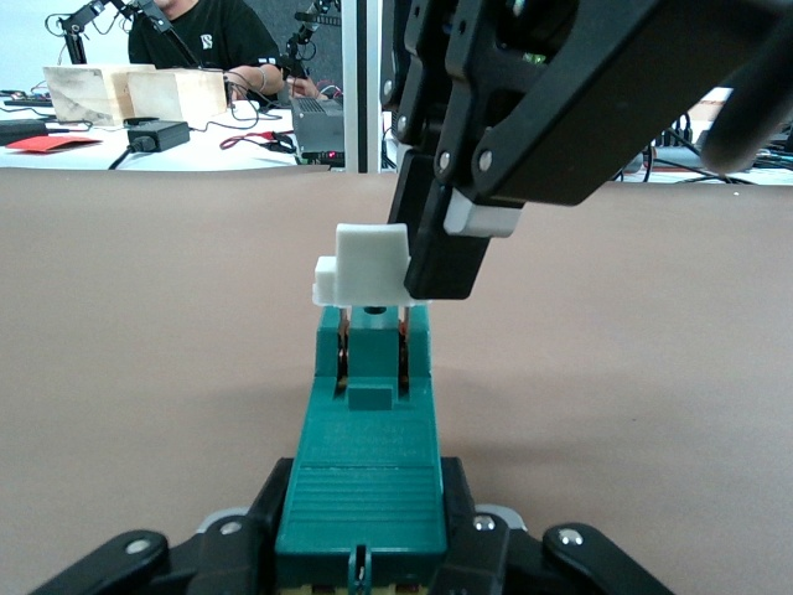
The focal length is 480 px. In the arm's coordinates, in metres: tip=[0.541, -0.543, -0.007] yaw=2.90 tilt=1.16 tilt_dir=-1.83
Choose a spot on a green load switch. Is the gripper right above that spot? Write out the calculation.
Green load switch: at (363, 479)
Going straight down, the gripper lands at: (370, 484)
Error right in the picture ≈ -0.001 m
Error up in the picture ≈ -0.025 m
Picture right, in the arm's axes = (cos(yaw), sin(yaw)) = (cos(2.90), sin(2.90)) = (-0.971, 0.239)
Picture up, in the arm's axes = (-sin(yaw), cos(yaw)) = (-0.239, -0.971)
Move = error right · picture right + error up · picture up = -0.001 · (-0.971, 0.239) + (-0.025) · (-0.239, -0.971) = (0.007, 0.024) m
New position = tip + move = (0.541, -0.543) + (0.007, 0.024) = (0.548, -0.519) m
Distance to move = √(0.007² + 0.024²) = 0.025 m
Lined up (within 0.02 m)? 0.025 ≥ 0.02, so no
